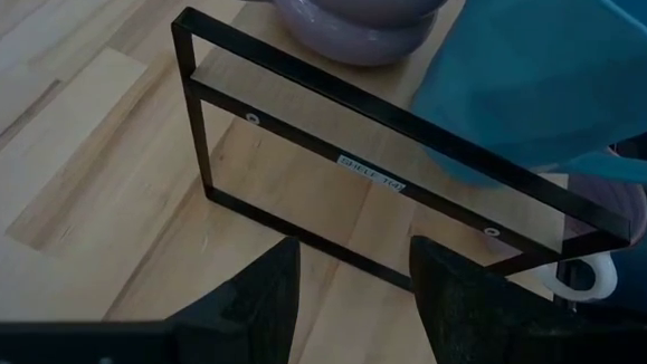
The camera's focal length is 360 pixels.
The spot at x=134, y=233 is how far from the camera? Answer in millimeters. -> 277mm
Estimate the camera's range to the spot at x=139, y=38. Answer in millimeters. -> 345mm
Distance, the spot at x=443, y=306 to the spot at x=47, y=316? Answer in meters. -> 0.279m
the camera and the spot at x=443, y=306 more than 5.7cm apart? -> yes
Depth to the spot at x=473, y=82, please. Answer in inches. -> 5.3in
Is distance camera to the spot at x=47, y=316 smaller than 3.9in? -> no
